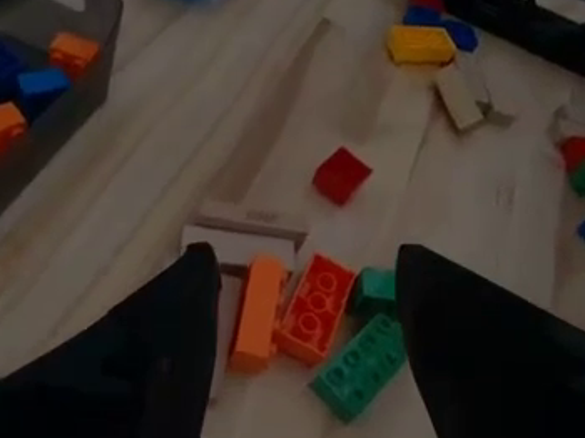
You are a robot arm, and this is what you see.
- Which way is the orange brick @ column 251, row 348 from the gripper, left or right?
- Left
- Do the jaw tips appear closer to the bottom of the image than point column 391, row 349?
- No
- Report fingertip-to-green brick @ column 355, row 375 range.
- Approx. 0.237 m
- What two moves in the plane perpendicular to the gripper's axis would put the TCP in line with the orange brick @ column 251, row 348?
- 0.018 m to the left and 0.137 m down
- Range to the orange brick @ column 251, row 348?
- Approx. 0.304 m
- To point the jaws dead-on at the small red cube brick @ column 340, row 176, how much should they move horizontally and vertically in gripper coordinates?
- 0.046 m to the right and 0.081 m down
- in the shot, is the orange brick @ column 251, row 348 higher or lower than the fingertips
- Lower
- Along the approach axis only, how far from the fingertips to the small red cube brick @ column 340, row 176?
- Approx. 0.288 m
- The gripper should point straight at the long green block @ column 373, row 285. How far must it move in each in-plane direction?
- 0.059 m to the right and 0.126 m down
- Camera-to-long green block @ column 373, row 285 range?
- Approx. 0.347 m
